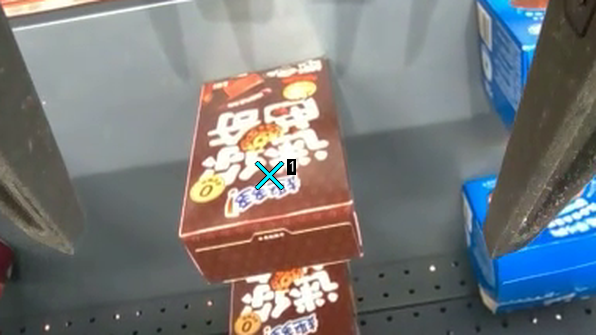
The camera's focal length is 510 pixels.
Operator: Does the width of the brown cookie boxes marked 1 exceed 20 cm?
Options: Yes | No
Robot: No
